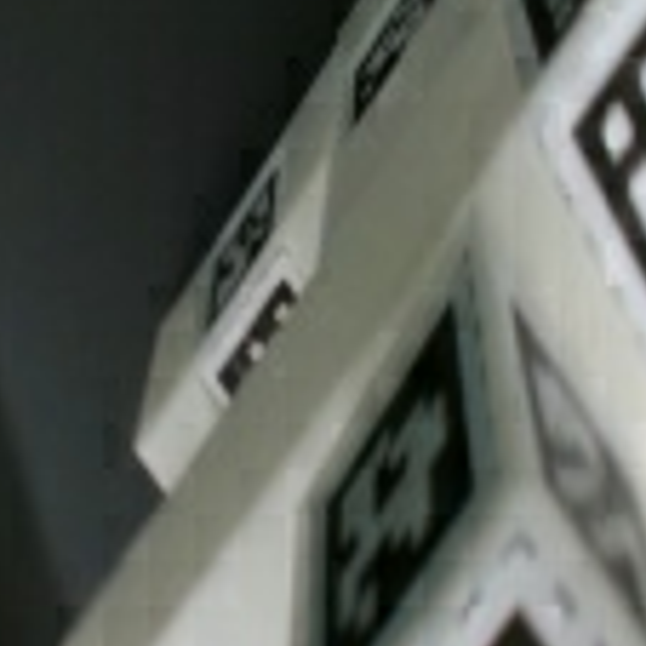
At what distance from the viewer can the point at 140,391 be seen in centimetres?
22.5

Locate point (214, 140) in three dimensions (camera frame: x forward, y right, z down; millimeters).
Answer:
(207, -25, -24)

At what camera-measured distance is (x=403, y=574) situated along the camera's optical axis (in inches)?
3.06

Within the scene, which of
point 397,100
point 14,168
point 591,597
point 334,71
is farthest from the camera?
point 14,168

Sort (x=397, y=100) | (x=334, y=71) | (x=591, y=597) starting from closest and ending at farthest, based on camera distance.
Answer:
(x=591, y=597) → (x=397, y=100) → (x=334, y=71)

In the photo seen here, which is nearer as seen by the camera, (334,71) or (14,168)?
(334,71)

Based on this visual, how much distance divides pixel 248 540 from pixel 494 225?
4.0cm

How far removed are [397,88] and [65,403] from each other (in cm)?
11.1

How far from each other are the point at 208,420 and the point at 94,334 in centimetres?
4.8

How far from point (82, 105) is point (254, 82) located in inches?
1.56

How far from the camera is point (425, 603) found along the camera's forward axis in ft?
0.240

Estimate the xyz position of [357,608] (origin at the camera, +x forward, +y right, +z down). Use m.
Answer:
(0.082, 0.003, 0.015)

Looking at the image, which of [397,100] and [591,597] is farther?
[397,100]

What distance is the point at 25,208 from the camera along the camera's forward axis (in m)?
0.214

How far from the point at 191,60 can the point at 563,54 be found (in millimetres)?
117

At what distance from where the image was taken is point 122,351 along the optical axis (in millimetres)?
222

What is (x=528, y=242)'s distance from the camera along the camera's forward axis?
0.106m

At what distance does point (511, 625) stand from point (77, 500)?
0.591ft

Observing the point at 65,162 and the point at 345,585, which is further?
the point at 65,162

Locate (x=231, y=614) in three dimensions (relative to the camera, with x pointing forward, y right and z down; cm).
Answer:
(12.3, -1.2, 2.2)

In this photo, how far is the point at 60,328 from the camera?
0.726 feet

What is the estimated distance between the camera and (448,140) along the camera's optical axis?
11.6 cm

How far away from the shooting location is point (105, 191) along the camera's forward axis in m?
0.212
